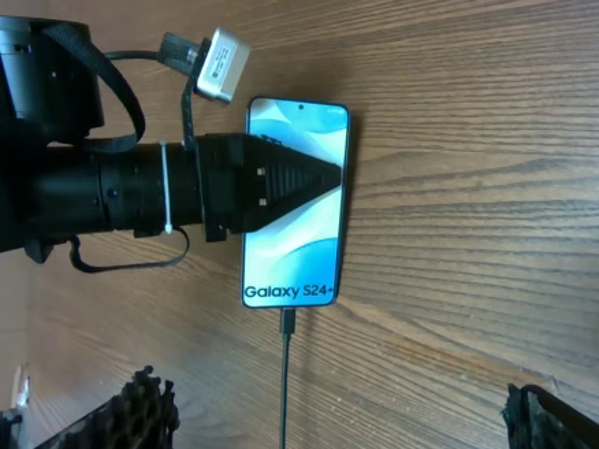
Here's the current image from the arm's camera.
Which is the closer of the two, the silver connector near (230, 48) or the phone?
The silver connector, by the look of it.
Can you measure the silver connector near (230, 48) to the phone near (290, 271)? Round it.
Straight line: 16 centimetres.
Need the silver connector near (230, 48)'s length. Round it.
Best guess, 4 centimetres.
